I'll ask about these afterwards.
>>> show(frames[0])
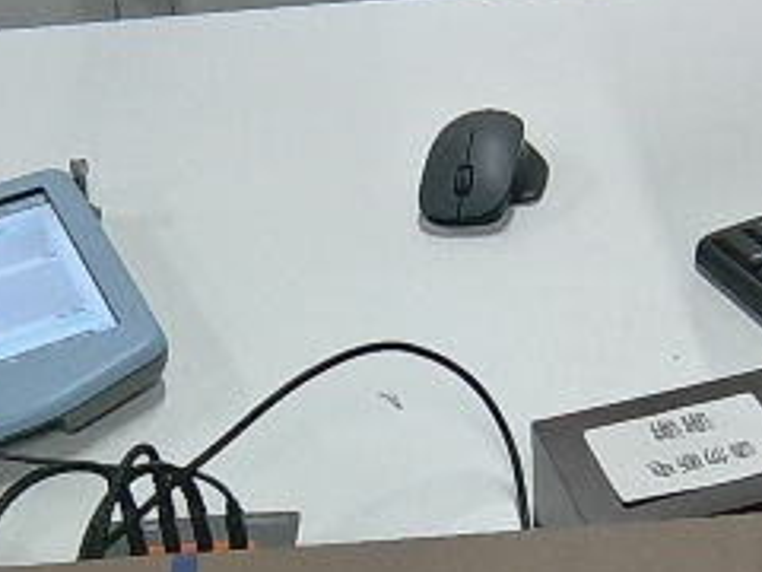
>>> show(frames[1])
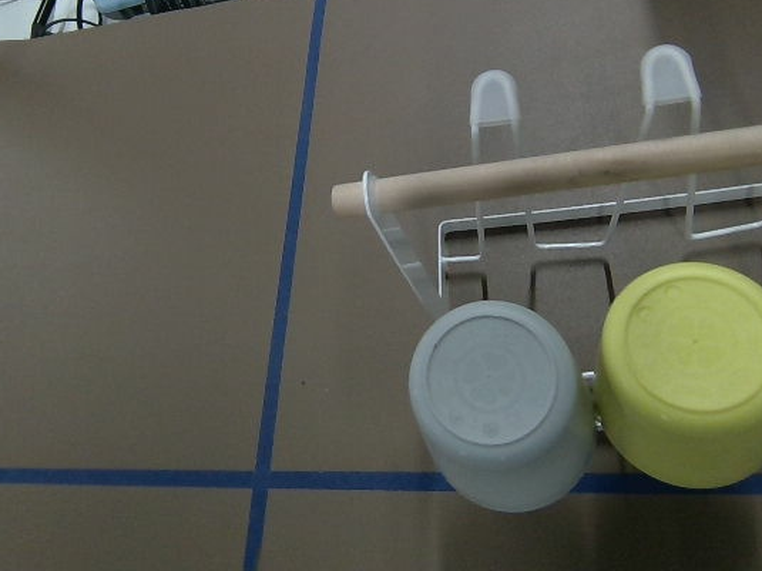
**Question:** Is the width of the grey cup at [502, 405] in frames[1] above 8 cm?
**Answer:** no

